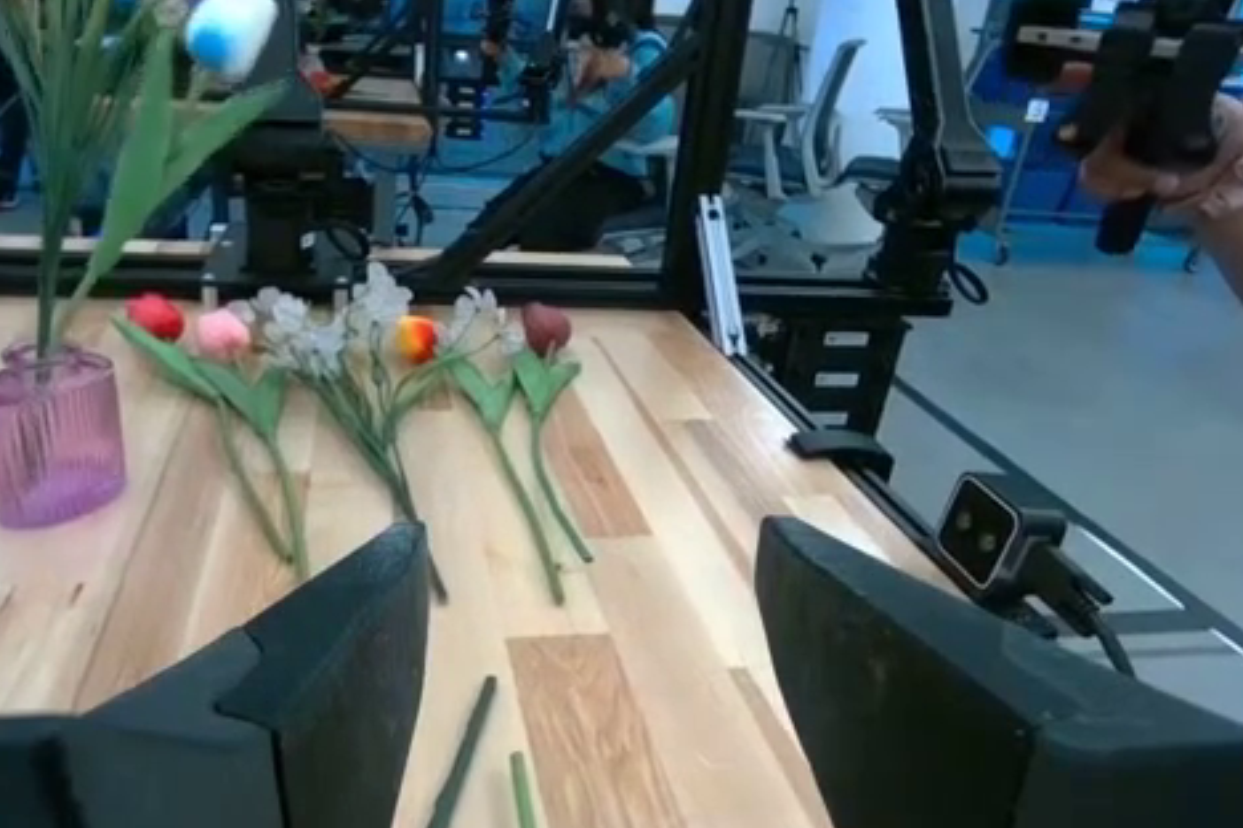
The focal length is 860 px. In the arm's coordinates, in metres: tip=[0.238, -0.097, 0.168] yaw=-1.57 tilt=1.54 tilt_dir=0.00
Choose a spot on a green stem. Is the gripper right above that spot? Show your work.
Green stem: pixel (537, 423)
Where the gripper would land: below the picture
Offset right in the picture ≈ 0.013 m
Offset up in the picture ≈ 0.417 m
Picture right, in the arm's axes = (cos(yaw), sin(yaw)) = (cos(-1.57), sin(-1.57)) = (0.001, -1.000)
Picture up, in the arm's axes = (-sin(yaw), cos(yaw)) = (1.000, 0.001)
Move = offset right × picture right + offset up × picture up = 0.013 × (0.001, -1.000) + 0.417 × (1.000, 0.001) = (0.417, -0.013) m
New position = tip + move = (0.238, -0.097) + (0.417, -0.013) = (0.655, -0.110) m
Length of the move = √(0.417² + (-0.013)²) = 0.417 m
Lined up (within 0.02 m)? 0.417 ≥ 0.02, so no
